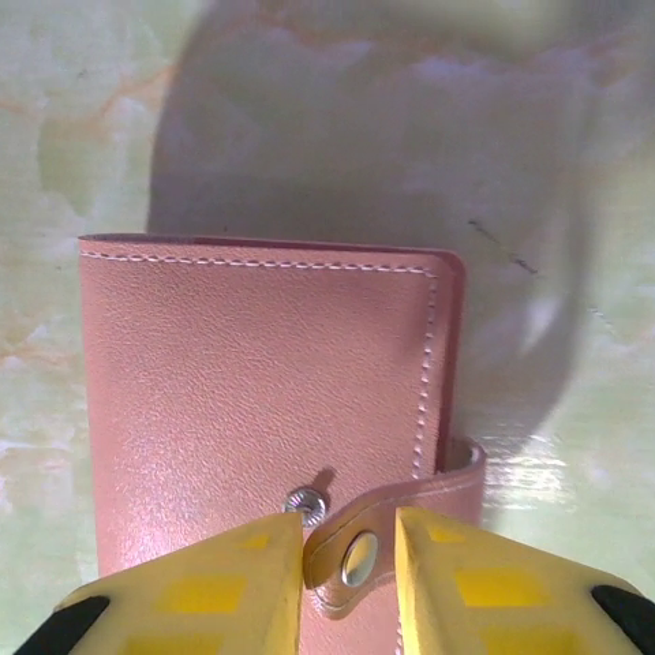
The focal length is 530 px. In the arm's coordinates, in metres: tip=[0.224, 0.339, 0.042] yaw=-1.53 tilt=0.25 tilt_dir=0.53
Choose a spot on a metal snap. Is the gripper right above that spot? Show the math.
Metal snap: pixel (360, 556)
Going straight down, the gripper lands at: (349, 535)
Error right in the picture ≈ 0.002 m
Error up in the picture ≈ -0.005 m
Picture right, in the arm's axes = (cos(yaw), sin(yaw)) = (cos(-1.53), sin(-1.53)) = (0.041, -0.999)
Picture up, in the arm's axes = (-sin(yaw), cos(yaw)) = (0.999, 0.041)
Move = error right × picture right + error up × picture up = 0.002 × (0.041, -0.999) + (-0.005) × (0.999, 0.041) = (-0.005, -0.002) m
New position = tip + move = (0.224, 0.339) + (-0.005, -0.002) = (0.219, 0.337) m
Length of the move = √((-0.005)² + (-0.002)²) = 0.005 m
Lined up (within 0.02 m)? 0.005 < 0.02, so yes
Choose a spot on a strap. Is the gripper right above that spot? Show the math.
Strap: pixel (452, 494)
Going straight down, the gripper lands at: (349, 535)
Error right in the picture ≈ 0.019 m
Error up in the picture ≈ 0.001 m
Picture right, in the arm's axes = (cos(yaw), sin(yaw)) = (cos(-1.53), sin(-1.53)) = (0.041, -0.999)
Picture up, in the arm's axes = (-sin(yaw), cos(yaw)) = (0.999, 0.041)
Move = error right × picture right + error up × picture up = 0.019 × (0.041, -0.999) + 0.001 × (0.999, 0.041) = (0.002, -0.019) m
New position = tip + move = (0.224, 0.339) + (0.002, -0.019) = (0.226, 0.320) m
Length of the move = √(0.002² + (-0.019)²) = 0.019 m
Lined up (within 0.02 m)? 0.019 < 0.02, so yes
